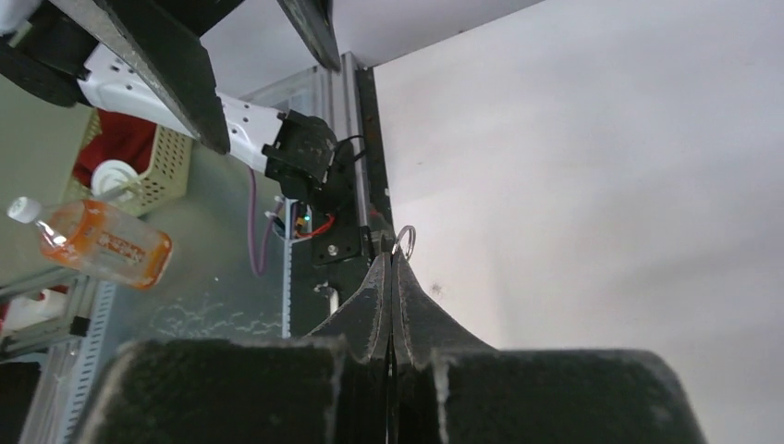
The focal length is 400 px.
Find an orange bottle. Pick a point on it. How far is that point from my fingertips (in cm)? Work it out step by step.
Where the fingertips would meet: at (390, 267), depth ≈ 14.9 cm
Orange bottle: at (99, 240), depth ≈ 53.9 cm
Ahead = object depth - fingertip depth = 53.9 - 14.9 = 39.0 cm
Right of the fingertips ≈ -40.3 cm
Down from the fingertips ≈ 0.9 cm
Total distance = √(ahead² + right² + down²) = √(39.0² + (-40.3)² + 0.9²) = 56.1 cm
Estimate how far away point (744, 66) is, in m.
0.458
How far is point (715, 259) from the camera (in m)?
0.381
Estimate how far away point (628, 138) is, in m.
0.468
